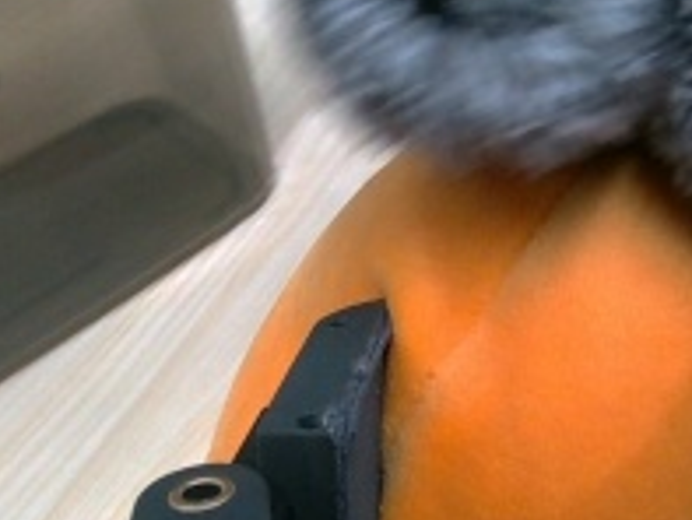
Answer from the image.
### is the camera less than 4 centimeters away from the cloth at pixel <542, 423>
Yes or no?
No.

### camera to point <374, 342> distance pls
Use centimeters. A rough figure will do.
9 centimeters.

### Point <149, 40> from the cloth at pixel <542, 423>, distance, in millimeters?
213 millimeters.

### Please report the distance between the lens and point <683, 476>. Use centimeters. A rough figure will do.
8 centimeters.

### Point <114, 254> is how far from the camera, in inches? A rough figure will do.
11 inches.

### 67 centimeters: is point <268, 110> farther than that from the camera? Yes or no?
No.

